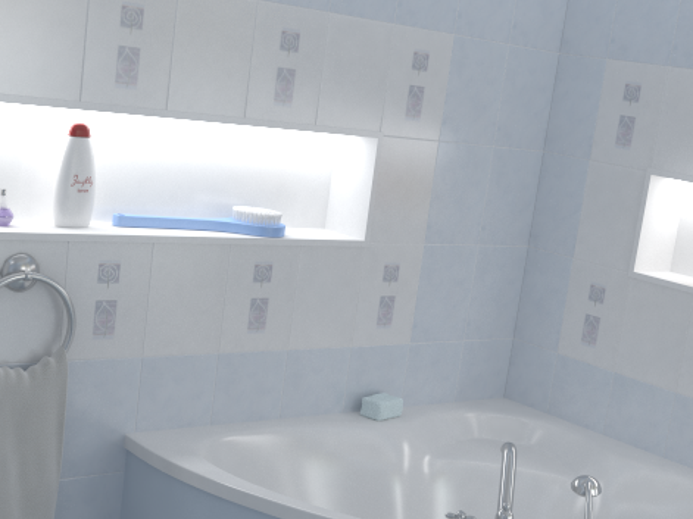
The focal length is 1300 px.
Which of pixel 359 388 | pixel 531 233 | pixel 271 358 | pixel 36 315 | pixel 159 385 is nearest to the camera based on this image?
pixel 36 315

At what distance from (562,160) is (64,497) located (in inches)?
79.0

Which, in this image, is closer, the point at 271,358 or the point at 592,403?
the point at 271,358

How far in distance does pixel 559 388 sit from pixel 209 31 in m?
1.75

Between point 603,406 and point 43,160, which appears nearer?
point 43,160

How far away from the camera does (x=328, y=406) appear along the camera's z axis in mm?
4118

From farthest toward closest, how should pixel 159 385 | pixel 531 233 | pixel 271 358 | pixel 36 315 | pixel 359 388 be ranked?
pixel 531 233 > pixel 359 388 > pixel 271 358 > pixel 159 385 > pixel 36 315

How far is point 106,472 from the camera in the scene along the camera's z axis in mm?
3636

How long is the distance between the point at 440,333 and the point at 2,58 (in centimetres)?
177

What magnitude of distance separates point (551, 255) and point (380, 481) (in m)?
1.05

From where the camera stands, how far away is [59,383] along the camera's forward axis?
11.2 ft

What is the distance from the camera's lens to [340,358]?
4109mm

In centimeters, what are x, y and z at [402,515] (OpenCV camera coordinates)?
(17, 79, 399)

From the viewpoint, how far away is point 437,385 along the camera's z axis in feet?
14.5

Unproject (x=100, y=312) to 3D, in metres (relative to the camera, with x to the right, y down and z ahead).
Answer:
(-0.65, 0.14, 3.53)

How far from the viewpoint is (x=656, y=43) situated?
13.7 feet

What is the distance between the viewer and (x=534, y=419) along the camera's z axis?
441 cm

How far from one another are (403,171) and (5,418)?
1.47 m

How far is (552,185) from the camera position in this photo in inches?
177

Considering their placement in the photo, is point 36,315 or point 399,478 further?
point 399,478

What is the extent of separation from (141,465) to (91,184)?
0.77 metres

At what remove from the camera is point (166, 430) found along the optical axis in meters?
3.73

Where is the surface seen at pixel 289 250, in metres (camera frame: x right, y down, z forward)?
(-0.17, -0.02, 3.89)
